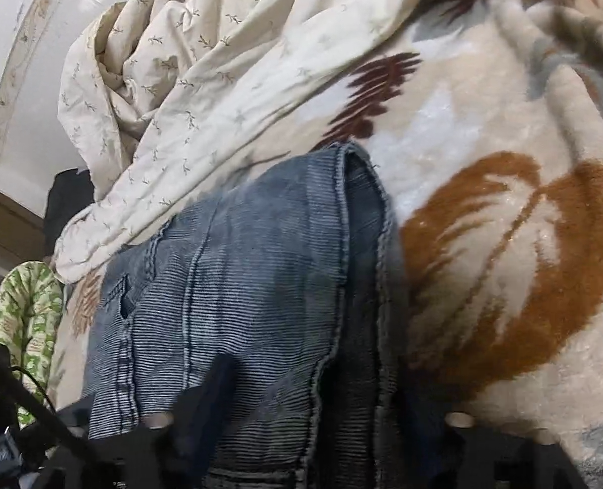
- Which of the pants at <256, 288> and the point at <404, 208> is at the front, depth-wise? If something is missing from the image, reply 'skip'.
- The pants at <256, 288>.
